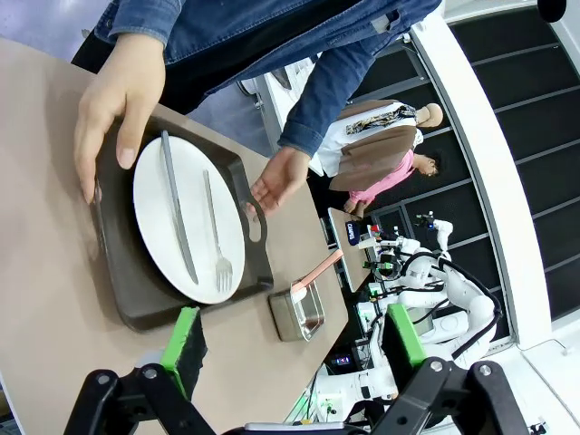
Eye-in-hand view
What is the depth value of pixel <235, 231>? About 57.6 cm
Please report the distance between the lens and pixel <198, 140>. About 56.8 cm
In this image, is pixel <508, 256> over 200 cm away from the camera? Yes
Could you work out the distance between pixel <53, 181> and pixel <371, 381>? About 107.5 cm
